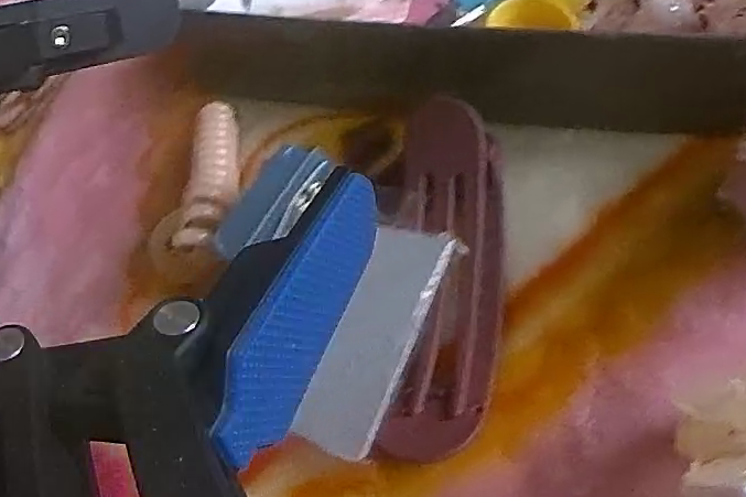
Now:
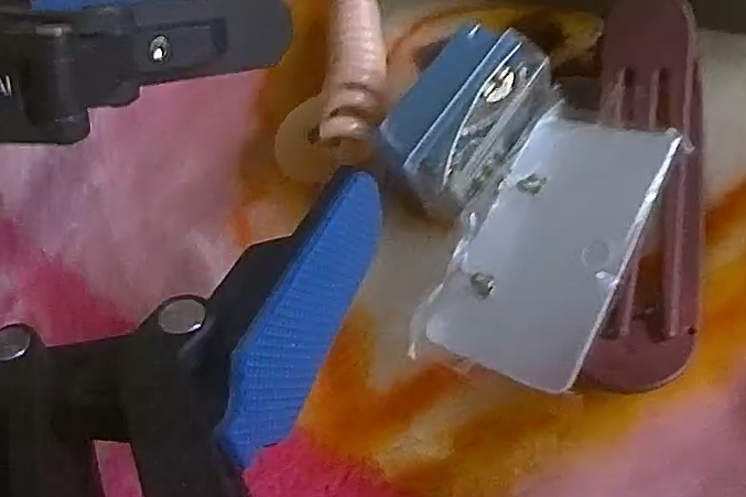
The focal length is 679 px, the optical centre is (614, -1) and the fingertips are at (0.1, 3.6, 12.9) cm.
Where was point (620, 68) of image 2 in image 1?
[421, 175]
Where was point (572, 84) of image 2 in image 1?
[381, 192]
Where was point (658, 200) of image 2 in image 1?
[439, 296]
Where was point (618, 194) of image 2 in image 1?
[404, 291]
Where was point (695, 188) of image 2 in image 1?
[494, 281]
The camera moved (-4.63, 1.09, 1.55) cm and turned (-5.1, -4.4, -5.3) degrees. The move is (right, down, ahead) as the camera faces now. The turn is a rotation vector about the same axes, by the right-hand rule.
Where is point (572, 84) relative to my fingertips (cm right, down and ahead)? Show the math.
Same point in image 1: (381, 192)
Lens distortion: too large to triangulate
Depth ≈ 19.1 cm
Right of the camera = (x - centre x) · depth / focal length = (572 - 614) · 19.1 / 679 = -1.2 cm
Down from the camera = (y - centre y) · depth / focal length = (84 - (-1)) · 19.1 / 679 = 2.4 cm
From the fingertips = (right, down, depth) - fingertips = (-1.2, 2.4, 19.1) - (0.1, 3.6, 12.9) = (-1.3, -1.2, 6.2) cm
Between the fingers? no
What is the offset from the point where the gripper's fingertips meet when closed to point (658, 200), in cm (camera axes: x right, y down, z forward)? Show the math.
Same point in image 1: (439, 296)
Lens distortion: too large to triangulate
Depth ≈ 14.3 cm
Right of the camera ≈ 1.0 cm
Down from the camera ≈ 4.4 cm
From the fingertips = (right, down, depth) - fingertips = (1.0, 4.4, 14.3) - (0.1, 3.6, 12.9) = (0.9, 0.8, 1.4) cm
Between the fingers? maybe
